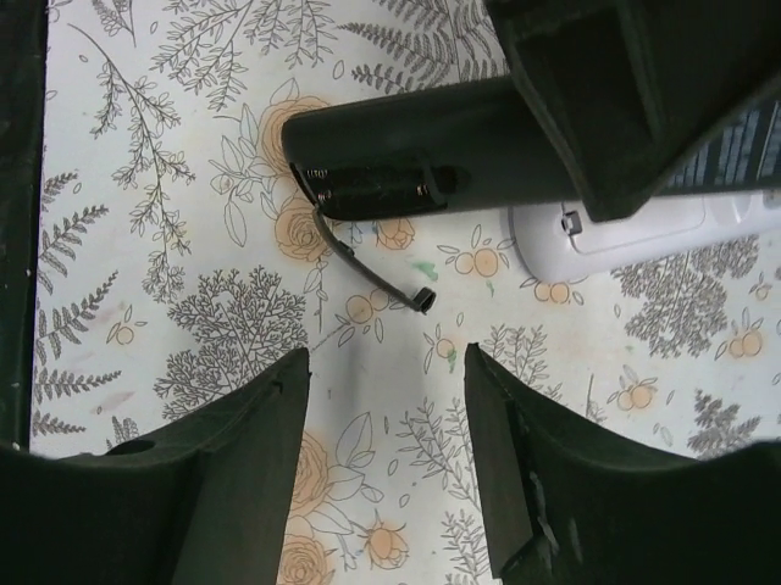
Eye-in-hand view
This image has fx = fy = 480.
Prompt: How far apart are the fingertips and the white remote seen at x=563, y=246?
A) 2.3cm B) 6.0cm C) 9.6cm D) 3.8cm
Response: C) 9.6cm

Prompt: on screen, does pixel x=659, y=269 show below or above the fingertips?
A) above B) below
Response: A) above

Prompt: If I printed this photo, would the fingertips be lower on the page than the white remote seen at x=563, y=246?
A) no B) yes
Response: B) yes

